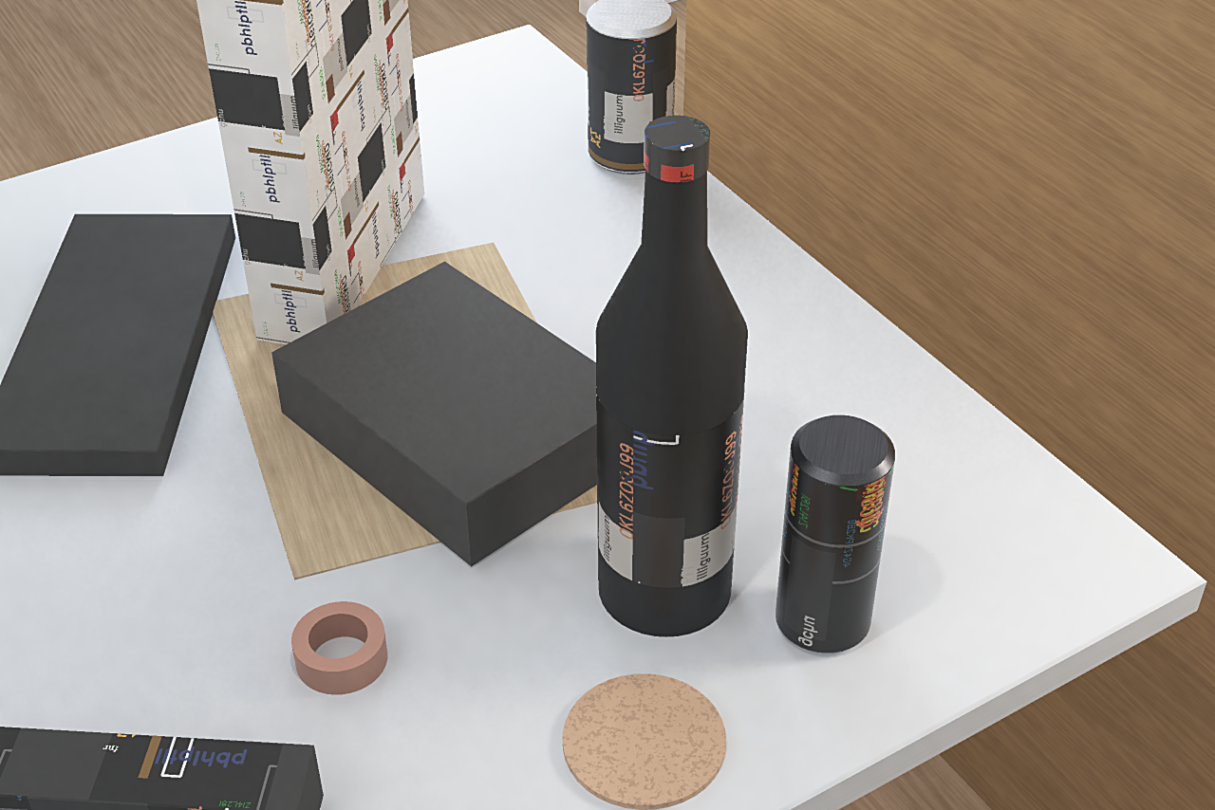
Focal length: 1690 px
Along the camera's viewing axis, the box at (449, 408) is 100.4 cm out.
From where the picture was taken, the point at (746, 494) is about 102.3 cm away.
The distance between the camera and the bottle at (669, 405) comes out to 82.6 cm.
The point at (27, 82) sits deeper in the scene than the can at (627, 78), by 140.5 cm.
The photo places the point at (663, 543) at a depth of 88.9 cm.
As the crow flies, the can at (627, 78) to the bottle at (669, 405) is 46.9 cm.
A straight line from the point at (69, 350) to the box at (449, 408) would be 27.3 cm long.
